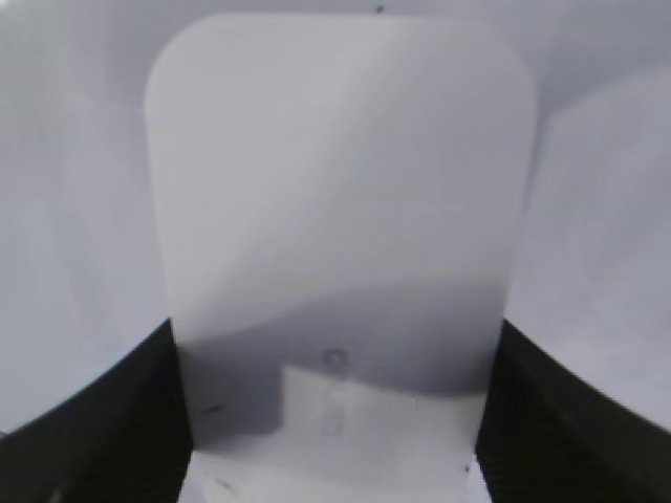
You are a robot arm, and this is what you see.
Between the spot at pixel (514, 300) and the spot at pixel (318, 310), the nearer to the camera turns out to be the spot at pixel (318, 310).
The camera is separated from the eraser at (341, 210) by 8.9 centimetres.
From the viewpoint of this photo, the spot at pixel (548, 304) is 22.1 centimetres away.
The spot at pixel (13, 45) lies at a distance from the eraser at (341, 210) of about 16.4 centimetres.
